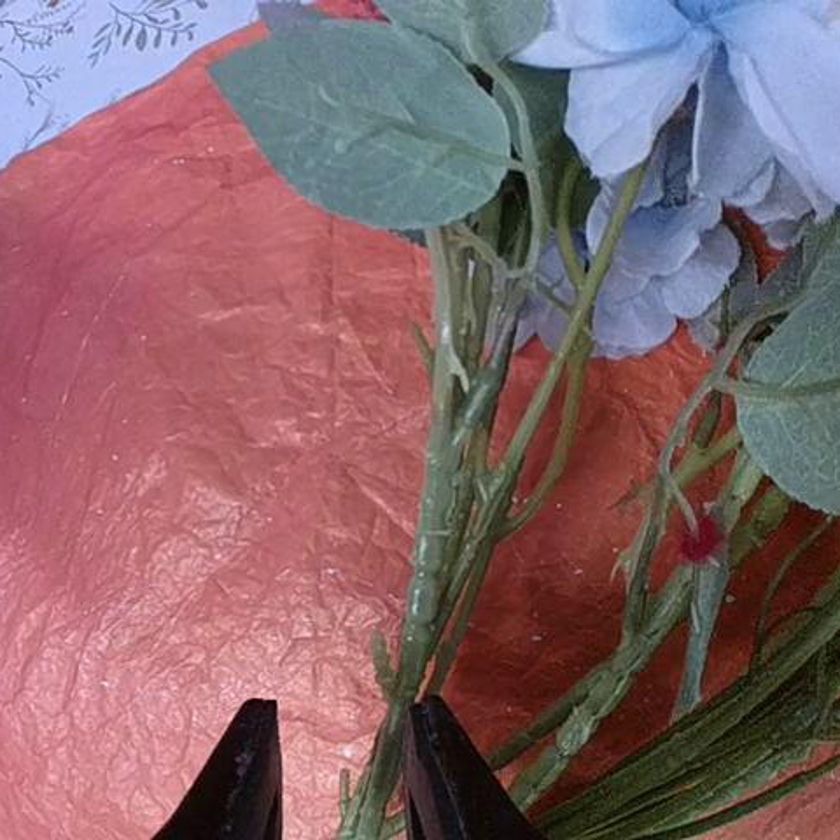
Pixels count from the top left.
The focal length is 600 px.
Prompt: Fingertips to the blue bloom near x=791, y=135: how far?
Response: approximately 11.0 cm

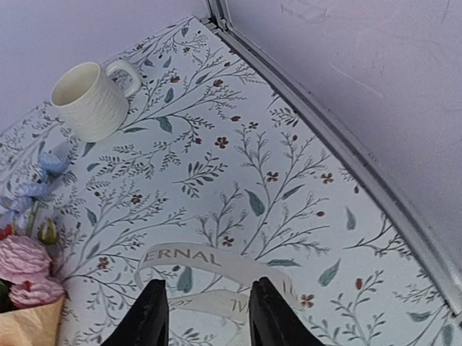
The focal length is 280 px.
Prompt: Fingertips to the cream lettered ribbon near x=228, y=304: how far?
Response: approximately 18.4 cm

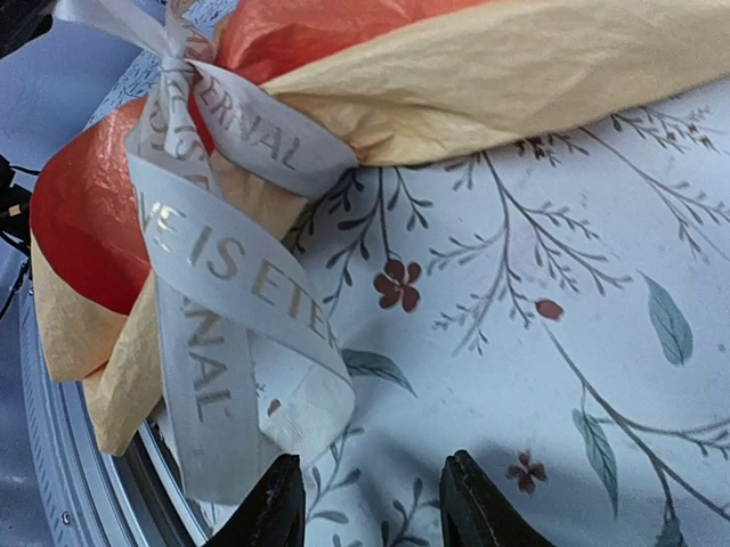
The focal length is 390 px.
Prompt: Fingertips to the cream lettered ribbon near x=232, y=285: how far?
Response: approximately 5.9 cm

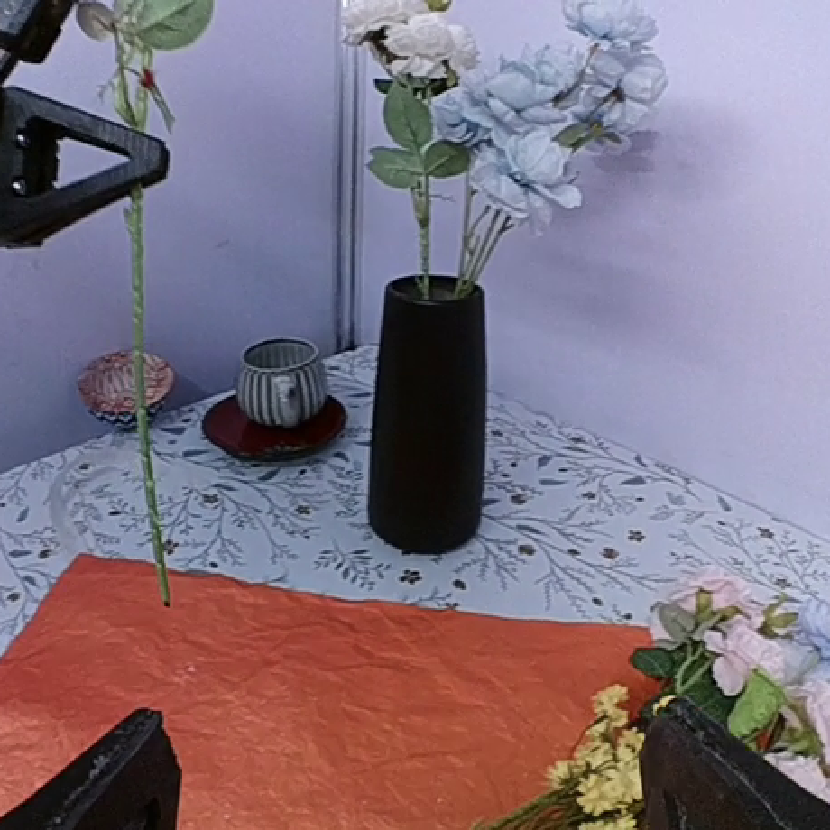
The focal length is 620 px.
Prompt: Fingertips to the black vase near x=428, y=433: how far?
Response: approximately 36.0 cm

